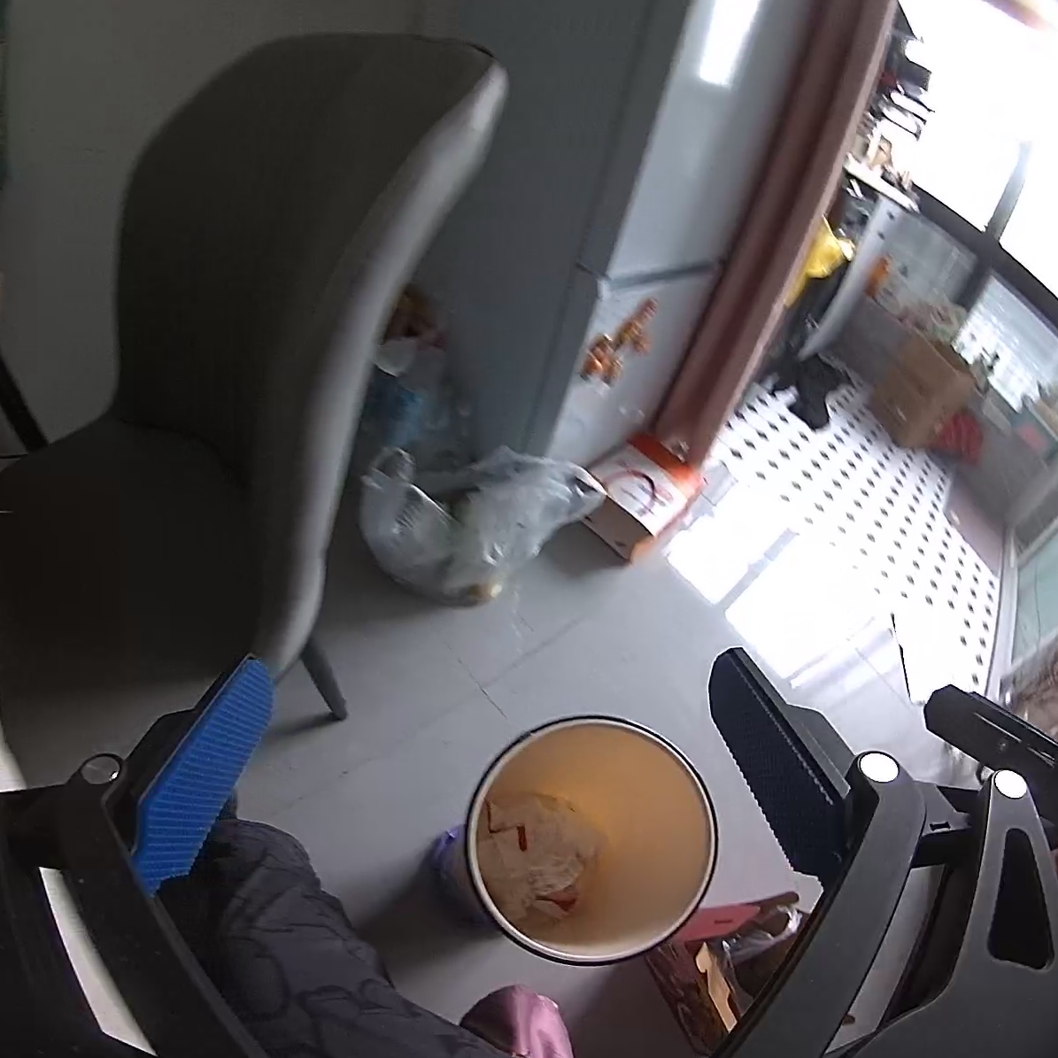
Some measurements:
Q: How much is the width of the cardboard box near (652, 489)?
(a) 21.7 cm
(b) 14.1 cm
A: (a) 21.7 cm
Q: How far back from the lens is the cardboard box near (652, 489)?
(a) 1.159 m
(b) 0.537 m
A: (a) 1.159 m
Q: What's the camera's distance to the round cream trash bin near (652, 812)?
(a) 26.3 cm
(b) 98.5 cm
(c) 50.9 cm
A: (c) 50.9 cm
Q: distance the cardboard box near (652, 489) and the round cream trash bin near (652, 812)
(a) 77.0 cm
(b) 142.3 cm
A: (a) 77.0 cm
